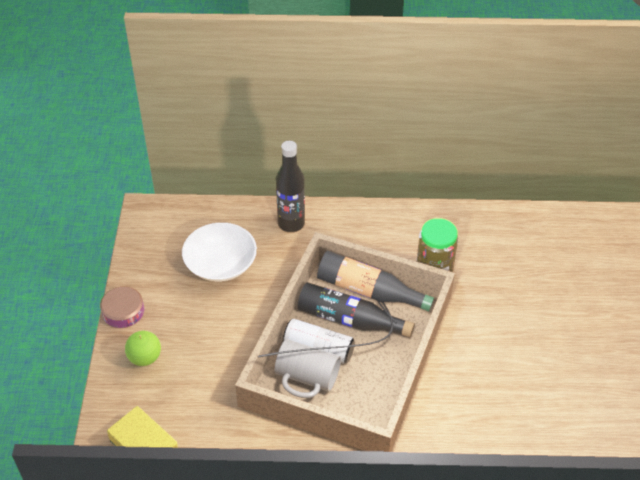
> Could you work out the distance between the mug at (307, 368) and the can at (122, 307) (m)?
approx 0.41 m
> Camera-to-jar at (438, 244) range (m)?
Its depth is about 2.04 m.
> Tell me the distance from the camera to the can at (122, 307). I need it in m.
The depth is 2.04 m.
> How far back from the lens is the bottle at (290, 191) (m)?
The camera is 2.12 m from the bottle at (290, 191).
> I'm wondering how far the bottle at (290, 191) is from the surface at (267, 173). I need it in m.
About 0.56 m, straight-line.
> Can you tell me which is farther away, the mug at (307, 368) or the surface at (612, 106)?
The surface at (612, 106) lies farther out.
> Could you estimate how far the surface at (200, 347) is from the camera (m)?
Roughly 2.02 m.
